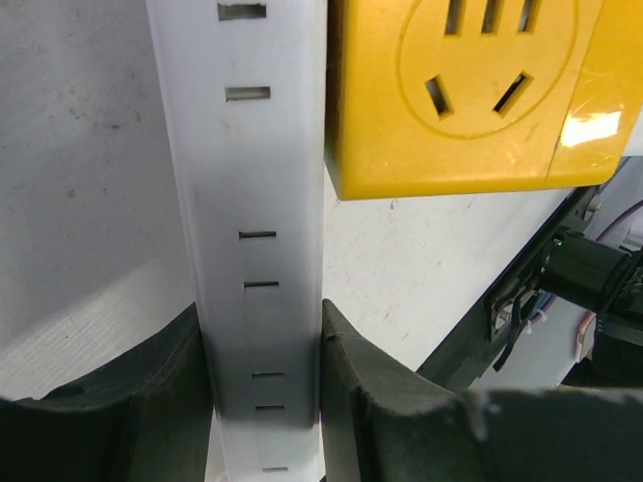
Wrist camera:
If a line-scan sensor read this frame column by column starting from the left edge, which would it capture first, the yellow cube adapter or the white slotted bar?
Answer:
the white slotted bar
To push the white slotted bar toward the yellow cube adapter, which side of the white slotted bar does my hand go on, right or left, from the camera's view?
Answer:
left
